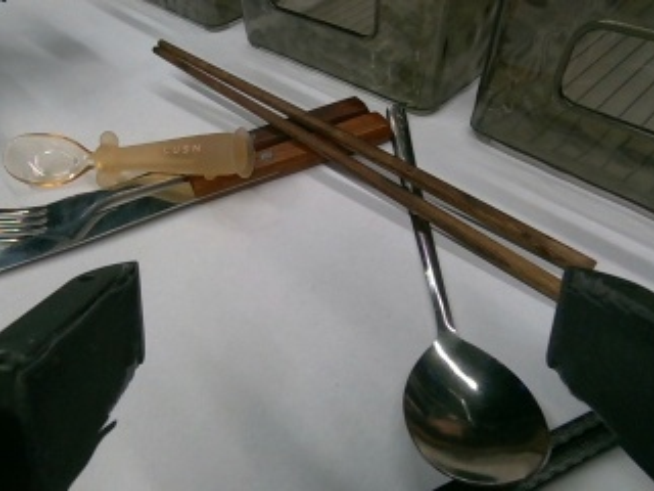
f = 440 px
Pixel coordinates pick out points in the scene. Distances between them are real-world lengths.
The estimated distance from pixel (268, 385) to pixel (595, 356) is 0.09 m.
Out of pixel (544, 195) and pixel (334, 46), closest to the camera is pixel (544, 195).
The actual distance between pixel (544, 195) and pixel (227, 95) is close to 0.16 m.
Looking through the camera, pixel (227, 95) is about 0.23 m away.
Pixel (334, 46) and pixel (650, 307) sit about 0.21 m from each other.
